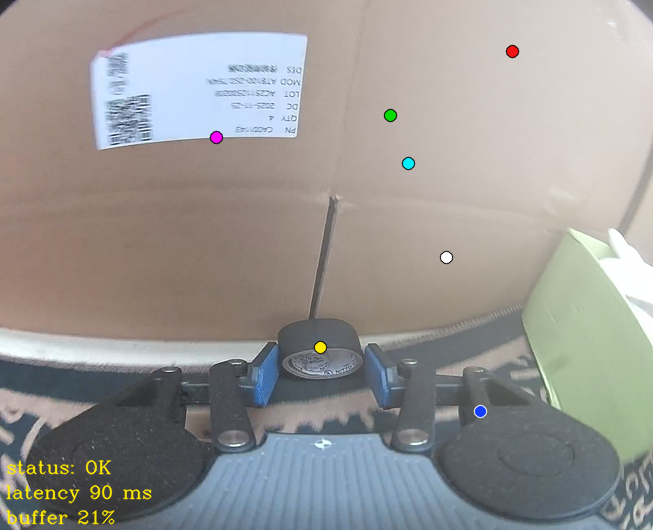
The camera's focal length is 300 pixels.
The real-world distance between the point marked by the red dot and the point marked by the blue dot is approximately 0.15 meters.
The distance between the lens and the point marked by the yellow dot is 0.14 meters.
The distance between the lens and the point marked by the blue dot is 0.07 meters.
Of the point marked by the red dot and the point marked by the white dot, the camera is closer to the point marked by the red dot.
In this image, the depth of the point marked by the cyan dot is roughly 0.12 meters.
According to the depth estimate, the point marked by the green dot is 0.11 meters from the camera.
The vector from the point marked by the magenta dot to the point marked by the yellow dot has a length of 0.10 meters.
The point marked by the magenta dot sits 0.10 meters from the camera.
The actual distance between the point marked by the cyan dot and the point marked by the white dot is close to 0.06 meters.
